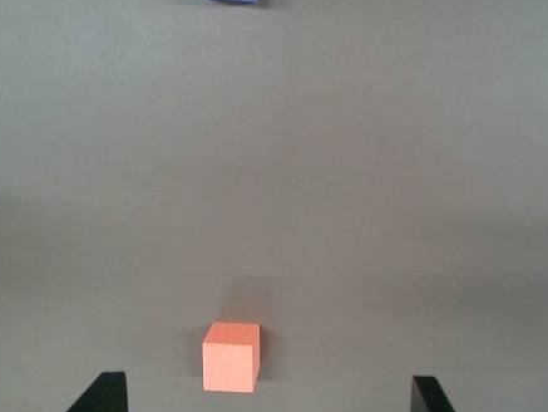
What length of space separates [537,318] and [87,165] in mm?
593

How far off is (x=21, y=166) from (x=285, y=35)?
36.0 cm

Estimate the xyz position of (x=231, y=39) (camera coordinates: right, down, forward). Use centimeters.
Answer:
(-4.8, -18.9, 55.7)

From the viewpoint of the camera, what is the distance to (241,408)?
26.00 inches

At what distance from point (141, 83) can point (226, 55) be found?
0.348 ft

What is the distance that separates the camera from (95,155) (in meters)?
0.603

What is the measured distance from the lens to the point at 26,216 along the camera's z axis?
63.0 centimetres

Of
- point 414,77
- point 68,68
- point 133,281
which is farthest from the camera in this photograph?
point 133,281

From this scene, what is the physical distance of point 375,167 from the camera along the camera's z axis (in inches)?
22.49

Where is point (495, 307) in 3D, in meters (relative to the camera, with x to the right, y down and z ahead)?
(0.280, 0.127, 0.593)

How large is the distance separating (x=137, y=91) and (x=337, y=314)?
1.204ft

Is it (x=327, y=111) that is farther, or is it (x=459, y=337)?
(x=459, y=337)

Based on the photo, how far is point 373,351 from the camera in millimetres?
622

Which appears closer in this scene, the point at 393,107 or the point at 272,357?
the point at 393,107

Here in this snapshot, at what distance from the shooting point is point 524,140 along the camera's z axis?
546mm

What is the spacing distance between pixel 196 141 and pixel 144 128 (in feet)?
0.207

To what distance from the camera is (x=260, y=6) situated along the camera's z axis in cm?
54.6

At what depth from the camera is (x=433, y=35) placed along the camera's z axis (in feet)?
1.747

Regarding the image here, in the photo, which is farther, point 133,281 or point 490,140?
point 133,281

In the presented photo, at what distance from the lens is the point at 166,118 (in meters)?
0.584

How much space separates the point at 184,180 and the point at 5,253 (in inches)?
10.17

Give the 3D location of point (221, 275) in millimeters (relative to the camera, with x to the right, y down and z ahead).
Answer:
(-66, 88, 621)

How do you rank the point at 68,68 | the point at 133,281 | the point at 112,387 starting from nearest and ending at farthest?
the point at 112,387
the point at 68,68
the point at 133,281
